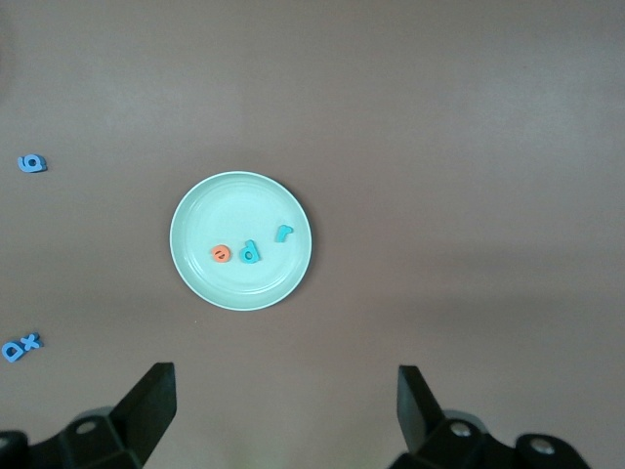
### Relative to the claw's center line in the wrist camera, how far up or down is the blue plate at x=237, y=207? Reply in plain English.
0.056 metres up relative to the gripper axis.

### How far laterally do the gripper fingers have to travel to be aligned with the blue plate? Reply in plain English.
0.095 metres left, roughly.

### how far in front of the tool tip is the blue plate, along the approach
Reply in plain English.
0.384 metres from the fingertips.

